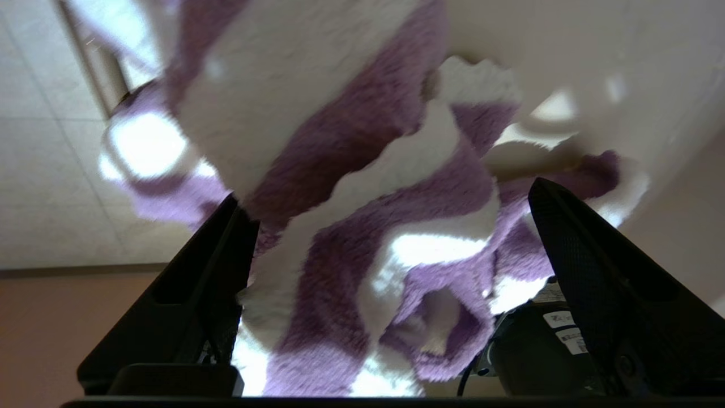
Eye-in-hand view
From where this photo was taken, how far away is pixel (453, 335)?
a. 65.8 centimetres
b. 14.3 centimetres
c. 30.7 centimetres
b. 14.3 centimetres
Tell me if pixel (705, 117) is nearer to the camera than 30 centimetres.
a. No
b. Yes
b. Yes
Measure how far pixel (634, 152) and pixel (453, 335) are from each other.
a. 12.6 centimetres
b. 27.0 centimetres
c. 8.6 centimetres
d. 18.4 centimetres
a. 12.6 centimetres
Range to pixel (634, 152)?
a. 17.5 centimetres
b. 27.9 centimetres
a. 17.5 centimetres
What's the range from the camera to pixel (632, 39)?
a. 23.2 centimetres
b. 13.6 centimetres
b. 13.6 centimetres
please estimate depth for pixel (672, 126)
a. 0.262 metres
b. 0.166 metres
b. 0.166 metres
